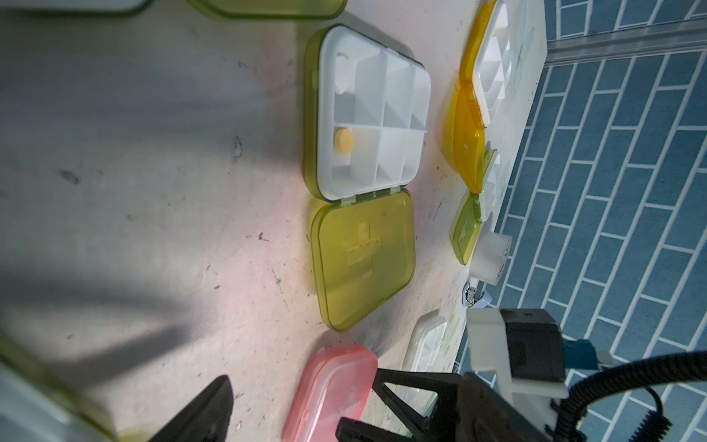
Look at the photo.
Quick one: gripper-relative move to the open green box @ 367,114, all three components, in inches? Leave out the unit. Positive means left and down and forward.
=> [-0.4, -3.3, 3.1]
